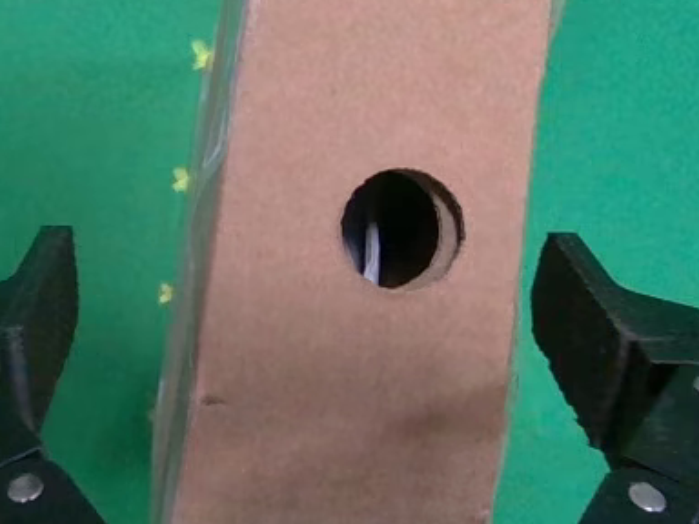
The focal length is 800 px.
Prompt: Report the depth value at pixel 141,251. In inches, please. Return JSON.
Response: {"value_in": 14.6}

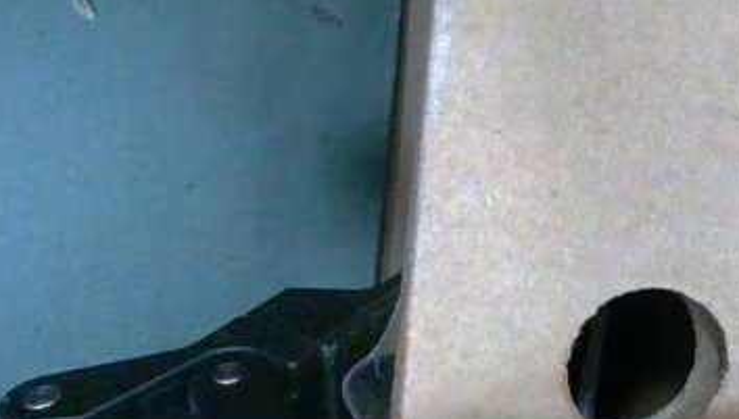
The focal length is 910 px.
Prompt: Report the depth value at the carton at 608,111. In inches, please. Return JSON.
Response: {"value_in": 4.2}

